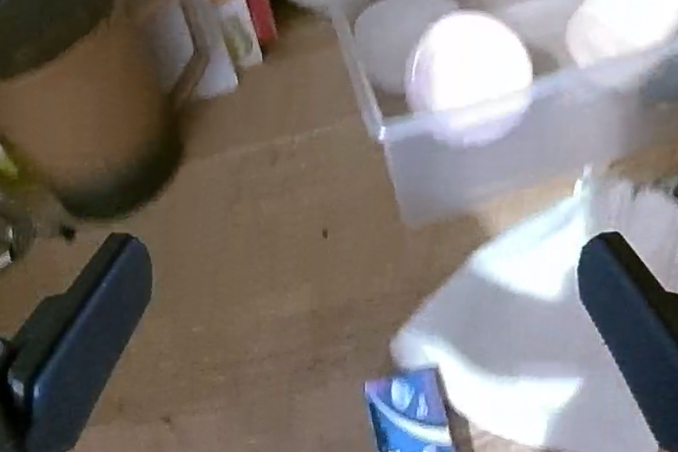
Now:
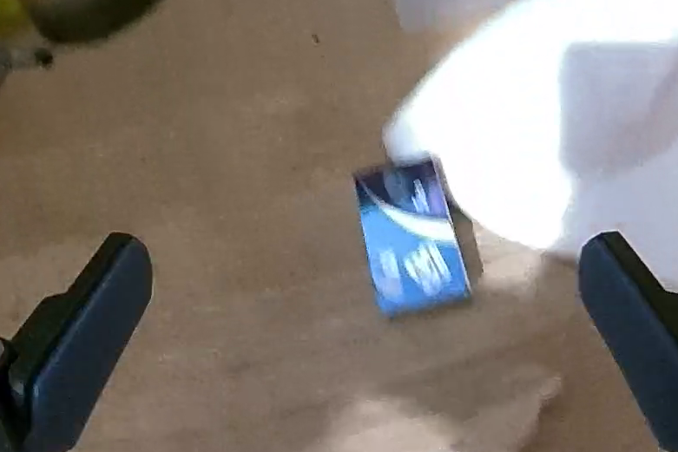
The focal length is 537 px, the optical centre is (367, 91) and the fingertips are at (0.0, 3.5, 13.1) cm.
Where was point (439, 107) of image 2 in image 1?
[438, 323]
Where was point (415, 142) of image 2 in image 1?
[417, 355]
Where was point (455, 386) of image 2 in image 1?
out of view
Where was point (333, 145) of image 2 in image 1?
[344, 346]
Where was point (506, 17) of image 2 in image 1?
[501, 245]
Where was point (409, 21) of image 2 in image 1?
[411, 218]
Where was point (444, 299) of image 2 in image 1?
out of view
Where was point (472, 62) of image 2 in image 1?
[468, 288]
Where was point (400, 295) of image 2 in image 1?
out of view
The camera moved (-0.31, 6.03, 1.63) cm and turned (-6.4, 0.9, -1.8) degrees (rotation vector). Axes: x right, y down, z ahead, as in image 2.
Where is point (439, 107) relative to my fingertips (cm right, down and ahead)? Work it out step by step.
Match in image 1: (438, 323)
Lens distortion: too large to triangulate
Estimated depth: about 17.5 cm
Right of the camera = (x - centre x) * depth / focal length = (439 - 367) * 17.5 / 537 = 2.3 cm
Down from the camera = (y - centre y) * depth / focal length = (107 - 91) * 17.5 / 537 = 0.5 cm
From the fingertips = (right, down, depth) - fingertips = (2.3, 0.5, 17.5) - (0.0, 3.5, 13.1) = (2.3, -3.0, 4.4) cm
Between the fingers? no
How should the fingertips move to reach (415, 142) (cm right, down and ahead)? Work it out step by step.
Match in image 1: (417, 355)
Lens distortion: too large to triangulate
Estimated depth: about 17.6 cm
Right of the camera = (x - centre x) * depth / focal length = (415 - 367) * 17.6 / 537 = 1.6 cm
Down from the camera = (y - centre y) * depth / focal length = (142 - 91) * 17.6 / 537 = 1.7 cm
From the fingertips = (right, down, depth) - fingertips = (1.6, 1.7, 17.6) - (0.0, 3.5, 13.1) = (1.6, -1.8, 4.5) cm
Between the fingers? no
